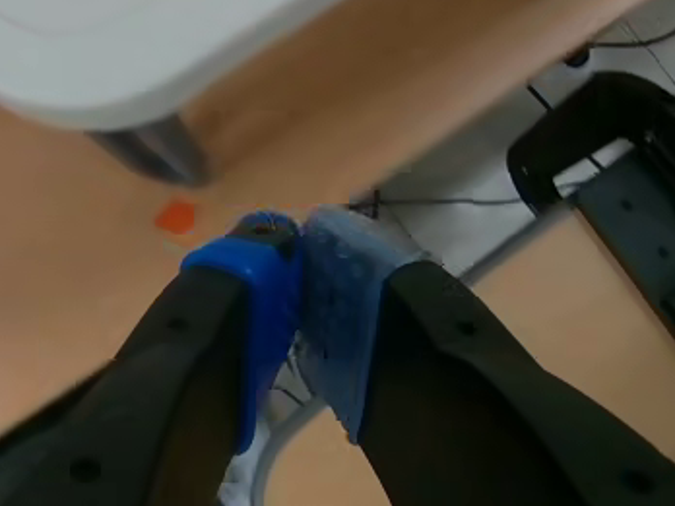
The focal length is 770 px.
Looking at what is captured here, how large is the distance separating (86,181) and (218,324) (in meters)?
0.377

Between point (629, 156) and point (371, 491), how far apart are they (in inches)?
8.85

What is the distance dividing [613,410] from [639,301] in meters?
0.058

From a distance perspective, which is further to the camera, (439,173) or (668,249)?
(439,173)

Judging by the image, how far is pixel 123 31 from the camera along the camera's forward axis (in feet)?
0.713

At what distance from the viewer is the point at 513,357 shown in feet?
0.294

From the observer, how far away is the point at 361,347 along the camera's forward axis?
0.115 m

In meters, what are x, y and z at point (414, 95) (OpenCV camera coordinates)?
(0.043, -0.091, 0.448)

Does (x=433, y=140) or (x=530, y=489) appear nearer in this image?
(x=530, y=489)

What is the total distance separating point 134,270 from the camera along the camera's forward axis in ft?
1.435

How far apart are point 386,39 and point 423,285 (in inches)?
14.55

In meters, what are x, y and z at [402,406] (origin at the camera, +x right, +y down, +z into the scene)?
(0.008, 0.020, 0.104)

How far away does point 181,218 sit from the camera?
0.440 m

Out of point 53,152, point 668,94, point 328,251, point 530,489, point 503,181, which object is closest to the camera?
point 530,489

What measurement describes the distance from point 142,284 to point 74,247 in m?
0.047

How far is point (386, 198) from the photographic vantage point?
105.9 cm

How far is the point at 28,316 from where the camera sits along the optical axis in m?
0.434

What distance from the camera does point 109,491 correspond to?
0.065 m

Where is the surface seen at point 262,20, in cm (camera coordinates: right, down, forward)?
(-2.2, -6.9, 22.4)

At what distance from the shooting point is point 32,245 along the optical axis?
0.438 m

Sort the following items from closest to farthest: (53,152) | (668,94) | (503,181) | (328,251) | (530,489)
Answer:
(530,489) < (328,251) < (668,94) < (53,152) < (503,181)

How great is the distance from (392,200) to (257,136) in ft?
2.051

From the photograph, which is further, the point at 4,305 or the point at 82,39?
the point at 4,305
